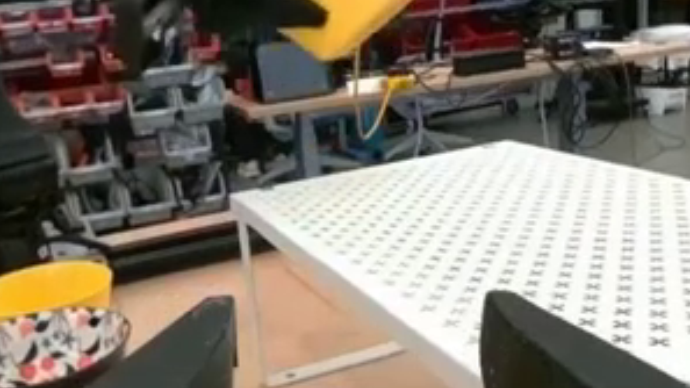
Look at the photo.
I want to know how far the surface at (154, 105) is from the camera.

about 247.6 centimeters

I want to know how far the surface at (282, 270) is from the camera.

about 74.2 centimeters

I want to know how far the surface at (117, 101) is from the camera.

about 240.1 centimeters

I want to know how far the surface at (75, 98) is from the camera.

about 237.3 centimeters

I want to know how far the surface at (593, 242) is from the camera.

about 34.6 centimeters

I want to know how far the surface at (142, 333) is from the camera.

about 61.8 centimeters

